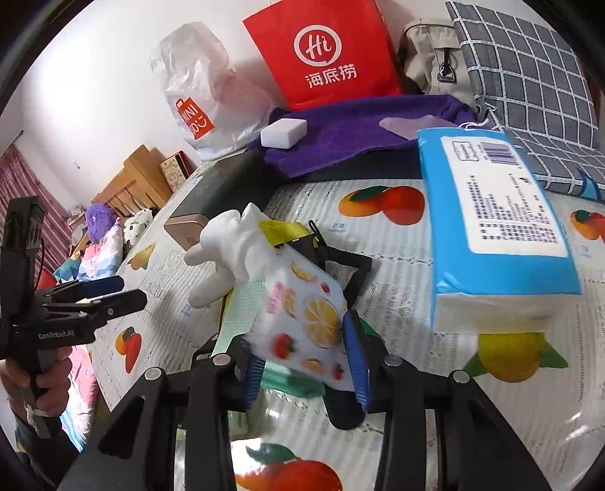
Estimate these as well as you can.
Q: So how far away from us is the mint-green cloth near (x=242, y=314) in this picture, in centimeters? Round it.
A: Roughly 13 cm.
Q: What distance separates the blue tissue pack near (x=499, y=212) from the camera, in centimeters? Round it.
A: Estimated at 9 cm.
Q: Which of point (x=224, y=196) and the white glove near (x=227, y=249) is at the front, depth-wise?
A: The white glove near (x=227, y=249) is closer to the camera.
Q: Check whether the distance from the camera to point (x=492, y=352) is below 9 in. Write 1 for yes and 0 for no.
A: 1
